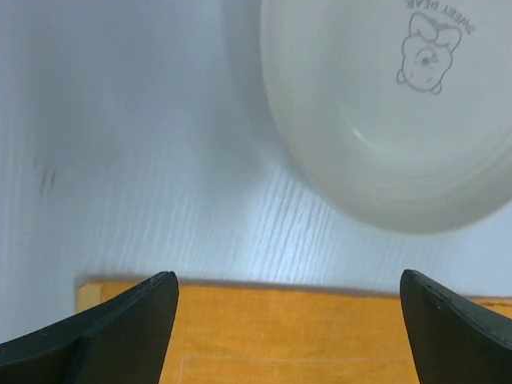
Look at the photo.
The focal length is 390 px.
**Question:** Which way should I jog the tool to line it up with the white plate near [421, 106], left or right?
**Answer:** Right.

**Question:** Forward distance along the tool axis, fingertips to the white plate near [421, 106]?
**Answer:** 11.3 cm in the pointing direction.

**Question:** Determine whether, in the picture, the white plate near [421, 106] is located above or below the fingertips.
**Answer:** The white plate near [421, 106] appears above the fingertips in the picture.

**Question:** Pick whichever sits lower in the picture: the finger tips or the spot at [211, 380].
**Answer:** In the picture, the spot at [211, 380] appears lower than the finger tips.

